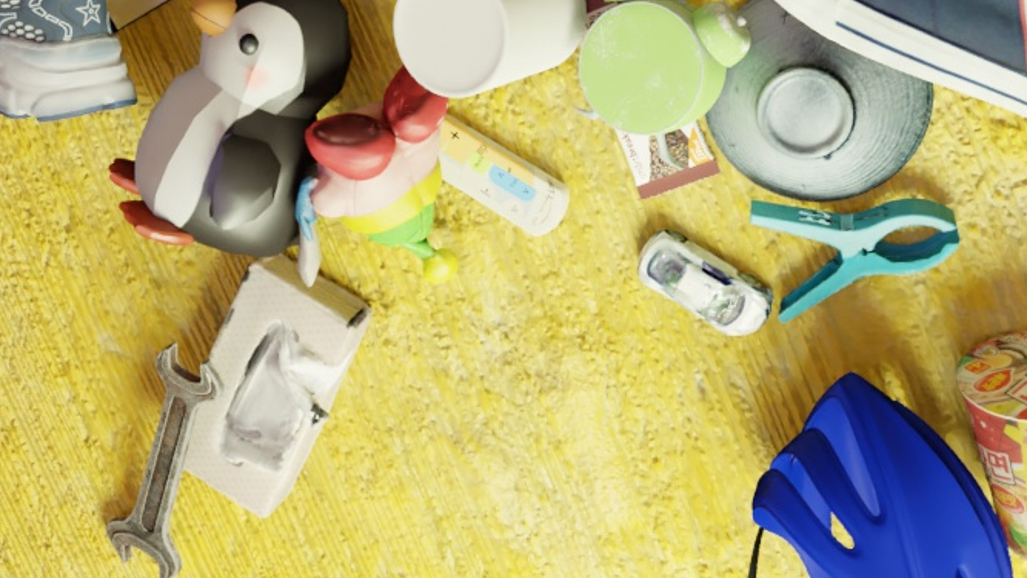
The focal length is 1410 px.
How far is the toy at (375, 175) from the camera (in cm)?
89.3
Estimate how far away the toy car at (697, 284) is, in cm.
89.2
